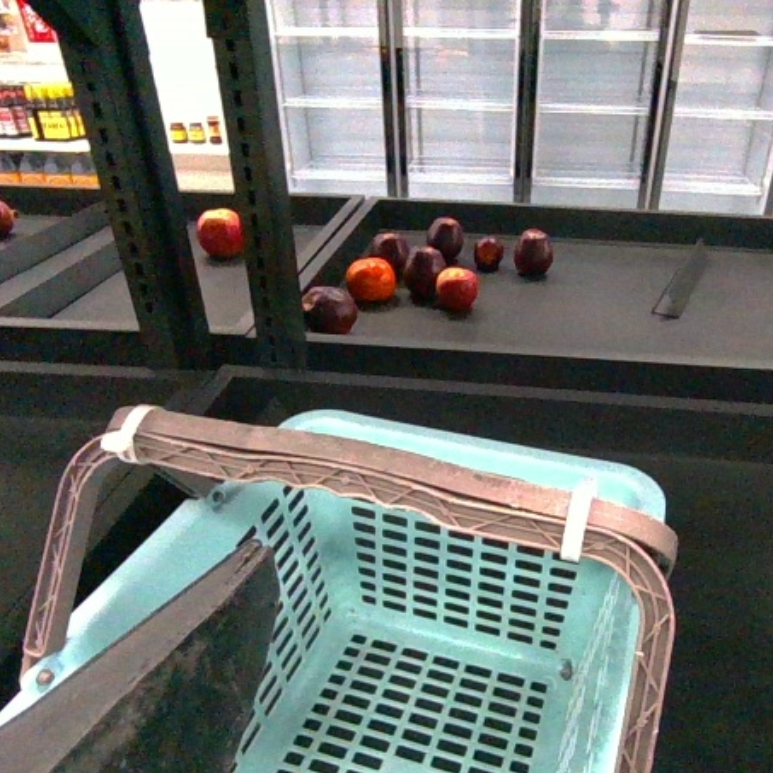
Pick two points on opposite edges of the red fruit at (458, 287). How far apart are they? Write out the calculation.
Physical size ≈ 7.4 cm
Edge pixels: (458, 268), (458, 311)
Size in pixels = 311 - 268 = 43 px
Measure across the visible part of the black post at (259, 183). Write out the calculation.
Physical size ≈ 5.6 cm
Edge pixels: (236, 186), (285, 180)
Size in pixels = √((285 - 236)² + (186 - 180)²) = 49 px
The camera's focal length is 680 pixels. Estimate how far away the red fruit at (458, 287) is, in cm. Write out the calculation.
Depth = focal length × physical size / size in pixels = 680 × 7.4 / 43 = 117.0 cm
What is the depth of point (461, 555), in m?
0.543
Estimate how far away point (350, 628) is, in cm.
59.0
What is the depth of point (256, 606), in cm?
9.3
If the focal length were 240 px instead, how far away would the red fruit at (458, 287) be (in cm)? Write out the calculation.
Depth = focal length × physical size / size in pixels = 240 × 7.4 / 43 = 41.3 cm
